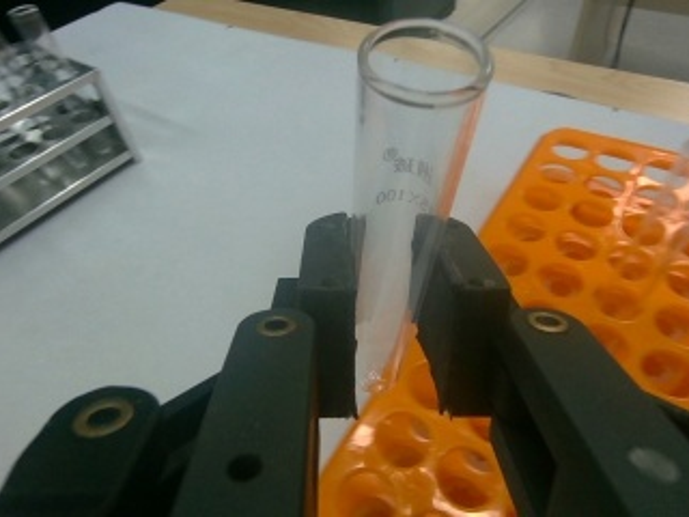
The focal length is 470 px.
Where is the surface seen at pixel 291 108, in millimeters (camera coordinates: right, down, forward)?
(-44, -124, 388)

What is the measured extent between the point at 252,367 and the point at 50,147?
31.0 centimetres

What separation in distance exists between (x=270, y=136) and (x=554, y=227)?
0.230m

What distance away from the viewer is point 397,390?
0.163m

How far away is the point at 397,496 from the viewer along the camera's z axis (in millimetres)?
142

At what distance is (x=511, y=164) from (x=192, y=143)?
9.40 inches

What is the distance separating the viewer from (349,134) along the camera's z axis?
0.355 m

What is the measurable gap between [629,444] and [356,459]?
112 millimetres

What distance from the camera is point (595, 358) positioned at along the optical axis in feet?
0.214

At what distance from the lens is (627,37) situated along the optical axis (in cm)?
154.8

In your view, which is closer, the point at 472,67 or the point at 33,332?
the point at 472,67

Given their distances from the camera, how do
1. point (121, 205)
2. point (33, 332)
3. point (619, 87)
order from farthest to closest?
point (619, 87) > point (121, 205) > point (33, 332)

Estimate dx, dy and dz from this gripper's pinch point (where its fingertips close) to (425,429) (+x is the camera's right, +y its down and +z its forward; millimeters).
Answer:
(17, 48, 42)

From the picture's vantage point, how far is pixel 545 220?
21.1 centimetres

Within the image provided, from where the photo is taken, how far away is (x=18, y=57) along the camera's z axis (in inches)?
12.87

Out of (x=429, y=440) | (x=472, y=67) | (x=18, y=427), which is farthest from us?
(x=18, y=427)

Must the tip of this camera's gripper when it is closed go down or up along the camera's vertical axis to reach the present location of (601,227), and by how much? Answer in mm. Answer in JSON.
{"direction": "up", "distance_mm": 22}

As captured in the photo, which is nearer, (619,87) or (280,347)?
(280,347)

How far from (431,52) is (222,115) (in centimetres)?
35.4

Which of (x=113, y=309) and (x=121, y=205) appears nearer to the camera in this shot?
(x=113, y=309)

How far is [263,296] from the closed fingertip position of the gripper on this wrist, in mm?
156

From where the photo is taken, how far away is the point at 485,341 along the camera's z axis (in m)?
0.079

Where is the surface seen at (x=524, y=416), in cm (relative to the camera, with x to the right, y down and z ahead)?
(2.8, 2.5, 7.3)

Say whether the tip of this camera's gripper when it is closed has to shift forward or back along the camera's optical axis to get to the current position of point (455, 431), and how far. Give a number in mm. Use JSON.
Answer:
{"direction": "forward", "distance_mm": 40}

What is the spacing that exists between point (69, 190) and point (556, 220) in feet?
1.014

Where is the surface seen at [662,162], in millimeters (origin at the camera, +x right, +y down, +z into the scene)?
(160, -48, 231)

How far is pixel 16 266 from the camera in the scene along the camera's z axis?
29.2cm
